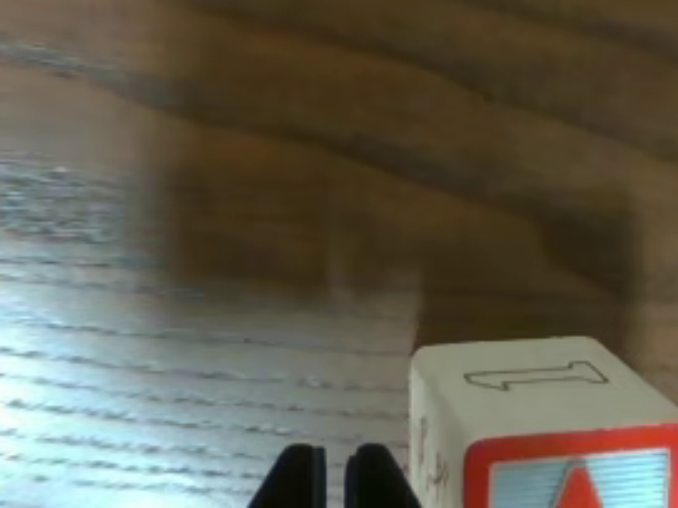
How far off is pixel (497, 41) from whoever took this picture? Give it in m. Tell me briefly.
The camera is separated from pixel (497, 41) by 0.114 m.

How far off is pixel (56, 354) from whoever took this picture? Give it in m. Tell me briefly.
The camera is separated from pixel (56, 354) by 0.117 m.

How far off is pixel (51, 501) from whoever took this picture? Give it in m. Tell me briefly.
The camera is separated from pixel (51, 501) by 0.123 m.

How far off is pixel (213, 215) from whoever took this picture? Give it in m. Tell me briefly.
The camera is separated from pixel (213, 215) by 0.115 m.

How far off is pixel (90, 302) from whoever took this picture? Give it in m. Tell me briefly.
The camera is separated from pixel (90, 302) by 0.116 m.

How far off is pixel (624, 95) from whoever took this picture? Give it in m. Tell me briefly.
The camera is separated from pixel (624, 95) by 0.118 m.

